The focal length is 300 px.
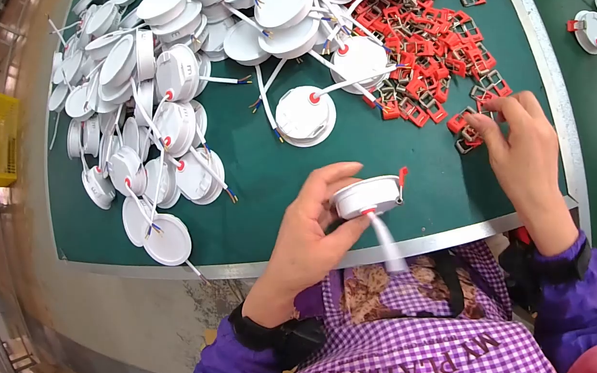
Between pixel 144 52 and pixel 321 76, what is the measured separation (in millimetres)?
219

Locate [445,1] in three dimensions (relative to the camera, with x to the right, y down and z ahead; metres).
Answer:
(0.181, -0.241, 0.293)

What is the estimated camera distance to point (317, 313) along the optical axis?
36.2 cm

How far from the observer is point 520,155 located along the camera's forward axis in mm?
202

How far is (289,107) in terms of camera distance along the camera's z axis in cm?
32.5

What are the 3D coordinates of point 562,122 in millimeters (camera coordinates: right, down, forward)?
(327, -73, 255)

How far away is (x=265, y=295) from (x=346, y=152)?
178mm

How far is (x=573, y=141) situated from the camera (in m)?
0.26

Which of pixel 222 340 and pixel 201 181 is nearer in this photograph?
pixel 222 340

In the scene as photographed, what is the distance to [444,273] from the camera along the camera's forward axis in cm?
33.5

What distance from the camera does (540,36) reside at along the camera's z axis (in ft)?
0.85

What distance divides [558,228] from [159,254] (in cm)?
45.8

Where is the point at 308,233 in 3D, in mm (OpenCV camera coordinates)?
(8, 41, 255)

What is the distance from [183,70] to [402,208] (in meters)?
0.29

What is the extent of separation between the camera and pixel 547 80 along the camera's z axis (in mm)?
261

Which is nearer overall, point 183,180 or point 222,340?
point 222,340

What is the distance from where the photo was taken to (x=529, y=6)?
0.857 feet

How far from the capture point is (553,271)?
8.23 inches

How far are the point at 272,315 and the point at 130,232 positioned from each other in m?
0.25

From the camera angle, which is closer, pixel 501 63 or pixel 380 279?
pixel 501 63

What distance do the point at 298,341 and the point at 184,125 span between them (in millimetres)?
270
